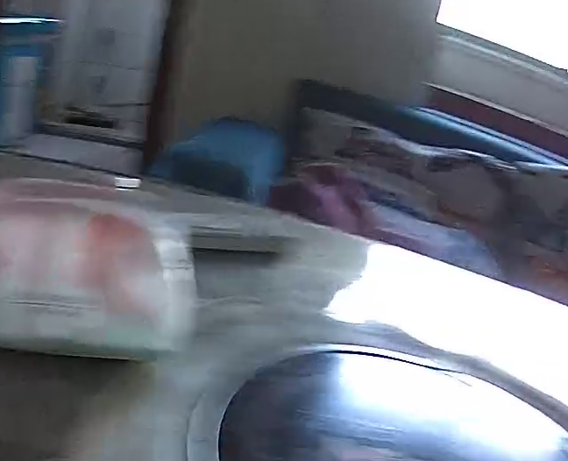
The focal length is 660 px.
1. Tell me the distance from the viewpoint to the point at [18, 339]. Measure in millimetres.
approximately 261 millimetres
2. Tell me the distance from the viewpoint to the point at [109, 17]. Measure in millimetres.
approximately 3844 millimetres
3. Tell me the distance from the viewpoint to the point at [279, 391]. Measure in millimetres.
approximately 310 millimetres
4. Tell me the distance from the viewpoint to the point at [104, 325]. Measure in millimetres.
approximately 264 millimetres
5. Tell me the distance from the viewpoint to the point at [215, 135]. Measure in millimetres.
approximately 1492 millimetres
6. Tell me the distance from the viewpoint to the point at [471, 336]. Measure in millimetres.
approximately 444 millimetres
